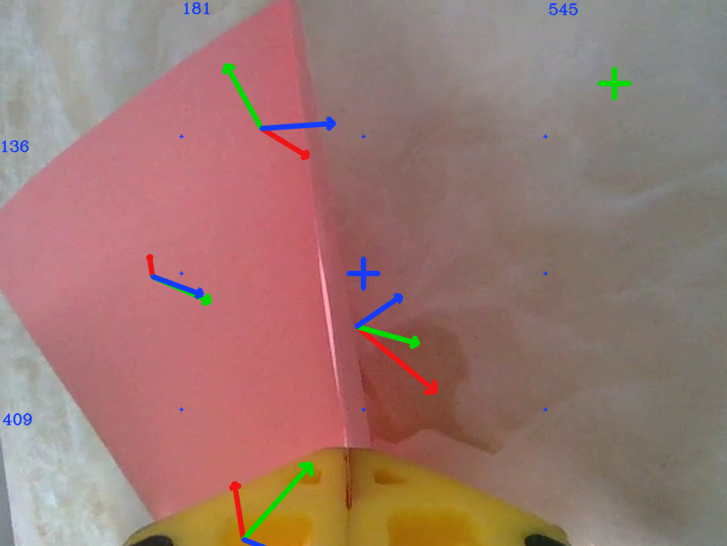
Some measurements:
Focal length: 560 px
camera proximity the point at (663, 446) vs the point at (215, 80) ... the point at (663, 446)
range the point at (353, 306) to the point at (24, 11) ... 301mm
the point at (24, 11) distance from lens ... 305mm
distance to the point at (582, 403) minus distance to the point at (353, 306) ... -38mm
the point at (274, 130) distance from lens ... 148mm
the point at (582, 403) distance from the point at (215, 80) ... 132mm
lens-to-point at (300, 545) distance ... 70mm
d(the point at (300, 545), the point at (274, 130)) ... 108mm
